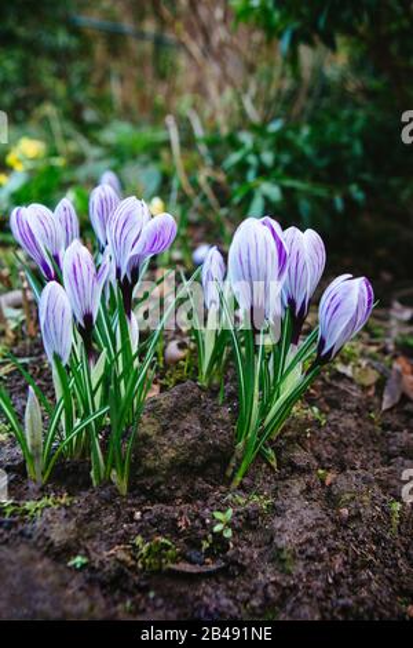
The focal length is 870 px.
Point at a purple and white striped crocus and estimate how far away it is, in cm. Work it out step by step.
Pixel: (136, 241)
Edge pixels: (127, 315), (145, 203)
Apparent span = √((145 - 127)² + (315 - 203)²) = 113 px
Physical span ≈ 5.0 cm
Distance = focal length · physical span / apparent span = 870 · 5.0 / 113 = 38.5 cm
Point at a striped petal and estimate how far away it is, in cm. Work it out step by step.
Pixel: (253, 269)
Edge pixels: (251, 218), (258, 327)
Apparent span = √((258 - 251)² + (327 - 218)²) = 109 px
Physical span ≈ 4.8 cm
Distance = focal length · physical span / apparent span = 870 · 4.8 / 109 = 38.3 cm
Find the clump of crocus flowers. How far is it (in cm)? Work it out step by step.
Pixel: (277, 327)
Edge pixels: (236, 484), (291, 228)
Apparent span = √((291 - 236)² + (484 - 228)²) = 262 px
Physical span ≈ 12.1 cm
Distance = focal length · physical span / apparent span = 870 · 12.1 / 262 = 40.2 cm
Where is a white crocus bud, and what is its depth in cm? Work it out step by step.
Pixel: (35, 433)
Edge pixels: (30, 388), (39, 483)
Apparent span = √((39 - 30)² + (483 - 388)²) = 95 px
Physical span ≈ 4.2 cm
Distance = focal length · physical span / apparent span = 870 · 4.2 / 95 = 38.5 cm
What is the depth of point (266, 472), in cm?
42.7
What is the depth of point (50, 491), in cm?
39.2
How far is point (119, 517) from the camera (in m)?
0.39
